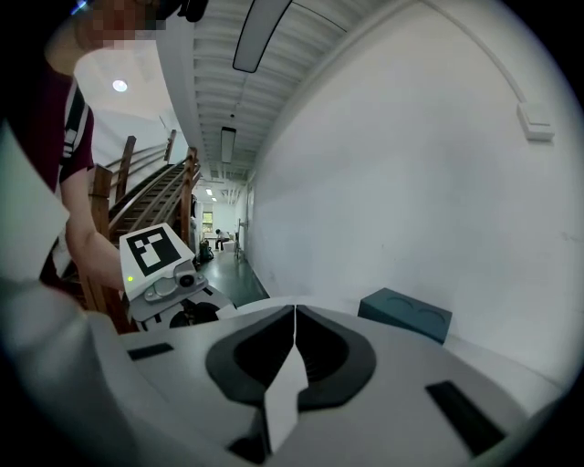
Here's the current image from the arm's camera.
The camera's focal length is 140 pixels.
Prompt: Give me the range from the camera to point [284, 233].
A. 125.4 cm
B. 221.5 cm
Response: A. 125.4 cm

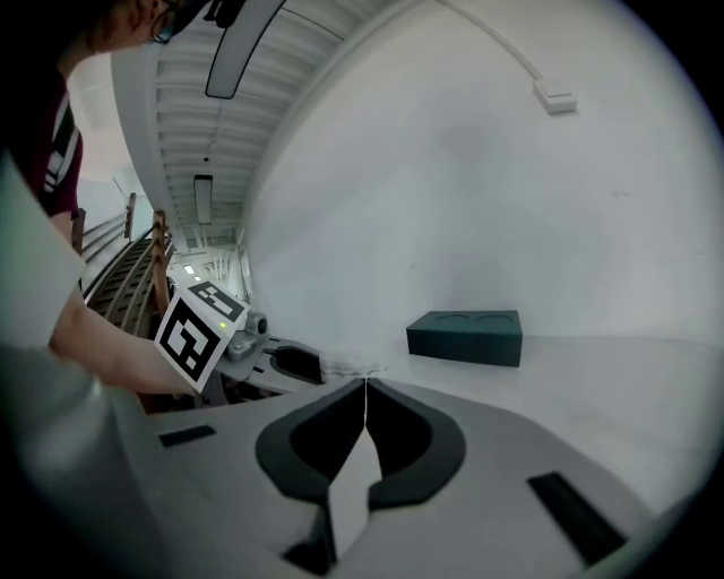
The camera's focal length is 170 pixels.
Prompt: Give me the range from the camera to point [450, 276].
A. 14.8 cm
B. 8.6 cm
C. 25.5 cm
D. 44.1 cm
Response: D. 44.1 cm

